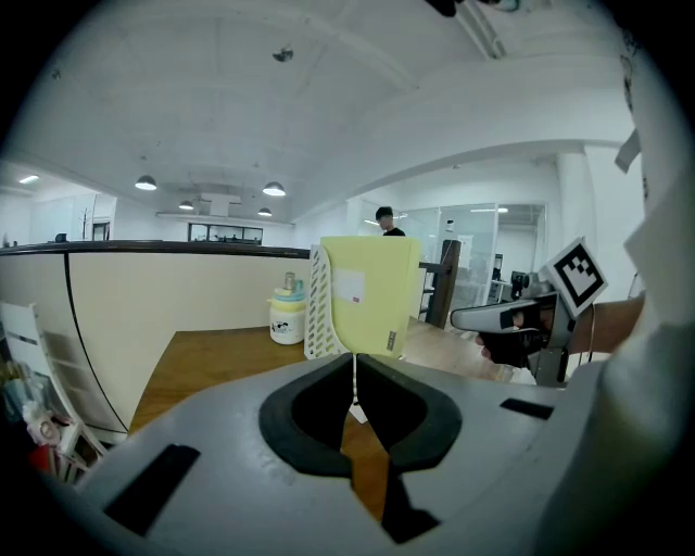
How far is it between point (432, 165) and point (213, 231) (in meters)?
6.210

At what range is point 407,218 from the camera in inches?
160.31

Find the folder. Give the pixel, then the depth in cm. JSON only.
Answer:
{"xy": [374, 292], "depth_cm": 25.8}

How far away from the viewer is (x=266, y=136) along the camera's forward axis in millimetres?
2437

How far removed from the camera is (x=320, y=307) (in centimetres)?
34.3

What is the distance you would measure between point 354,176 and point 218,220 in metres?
4.805

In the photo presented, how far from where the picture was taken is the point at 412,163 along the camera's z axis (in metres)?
1.755

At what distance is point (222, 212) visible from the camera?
4347 mm

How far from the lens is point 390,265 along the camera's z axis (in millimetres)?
238

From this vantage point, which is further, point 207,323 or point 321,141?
point 321,141

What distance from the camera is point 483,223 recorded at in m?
2.663

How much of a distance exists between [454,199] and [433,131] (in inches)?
81.52

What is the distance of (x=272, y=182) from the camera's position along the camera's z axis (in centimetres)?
302.0

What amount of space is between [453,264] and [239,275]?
1672 millimetres

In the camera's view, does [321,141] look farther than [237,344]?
Yes

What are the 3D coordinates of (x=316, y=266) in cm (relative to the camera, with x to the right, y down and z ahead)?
(-7.6, -1.9, 36.2)

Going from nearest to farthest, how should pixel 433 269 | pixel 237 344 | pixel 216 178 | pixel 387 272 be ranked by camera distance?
pixel 387 272
pixel 237 344
pixel 433 269
pixel 216 178

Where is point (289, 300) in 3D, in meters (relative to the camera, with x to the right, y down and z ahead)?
(-0.173, 0.072, 0.444)
